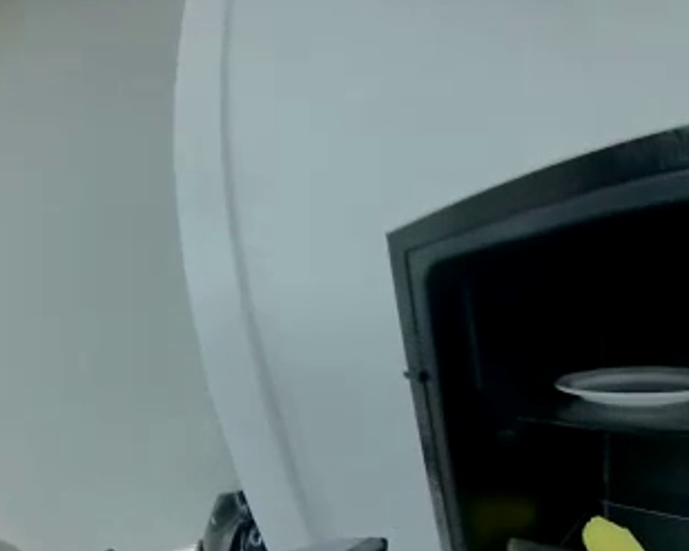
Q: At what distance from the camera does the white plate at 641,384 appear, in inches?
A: approx. 9.0in
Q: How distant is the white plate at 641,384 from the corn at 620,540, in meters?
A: approx. 0.166m
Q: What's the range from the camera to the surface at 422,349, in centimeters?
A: approx. 23.9cm
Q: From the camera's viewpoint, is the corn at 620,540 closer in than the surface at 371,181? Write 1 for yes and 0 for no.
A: 1
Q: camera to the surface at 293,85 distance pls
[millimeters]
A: approx. 722mm
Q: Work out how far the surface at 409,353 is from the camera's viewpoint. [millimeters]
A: approx. 253mm
